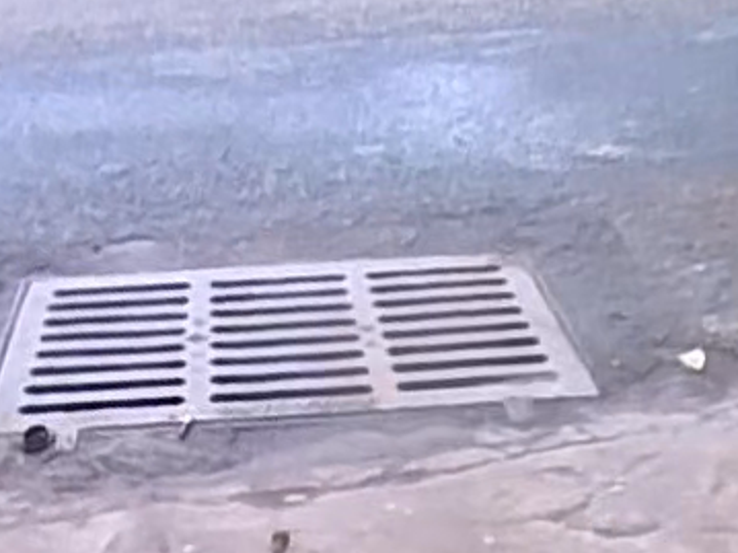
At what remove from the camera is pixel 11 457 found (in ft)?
4.503

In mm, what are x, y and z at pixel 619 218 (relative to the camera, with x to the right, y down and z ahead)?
(391, -91, 1952)

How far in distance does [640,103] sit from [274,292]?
3.895ft

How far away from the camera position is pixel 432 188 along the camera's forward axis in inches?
86.13

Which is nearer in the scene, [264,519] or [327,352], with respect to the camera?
[264,519]

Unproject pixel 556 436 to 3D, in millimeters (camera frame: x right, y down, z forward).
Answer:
(200, 171, 1346)

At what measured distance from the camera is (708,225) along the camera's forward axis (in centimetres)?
191.7

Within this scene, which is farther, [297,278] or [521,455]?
[297,278]

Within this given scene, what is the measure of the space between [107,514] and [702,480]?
0.565 meters

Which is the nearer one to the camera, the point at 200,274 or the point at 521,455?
the point at 521,455

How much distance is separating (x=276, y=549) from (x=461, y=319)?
0.659m

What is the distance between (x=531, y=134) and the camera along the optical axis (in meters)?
2.422

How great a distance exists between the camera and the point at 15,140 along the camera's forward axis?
8.456 ft

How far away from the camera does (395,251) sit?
1.906m

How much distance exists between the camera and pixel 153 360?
165.3cm

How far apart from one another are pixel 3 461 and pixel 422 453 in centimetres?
46.5

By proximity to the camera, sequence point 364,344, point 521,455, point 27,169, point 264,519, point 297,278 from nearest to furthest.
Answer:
point 264,519 < point 521,455 < point 364,344 < point 297,278 < point 27,169

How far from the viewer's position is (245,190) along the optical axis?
217.2 cm

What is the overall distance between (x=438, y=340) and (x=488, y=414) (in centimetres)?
19.0

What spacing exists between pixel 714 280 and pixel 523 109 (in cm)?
96.4

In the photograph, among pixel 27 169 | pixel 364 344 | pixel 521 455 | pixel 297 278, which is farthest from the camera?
pixel 27 169

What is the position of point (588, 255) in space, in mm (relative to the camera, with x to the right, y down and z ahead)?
(328, -31, 1868)

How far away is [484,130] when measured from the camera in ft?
8.170
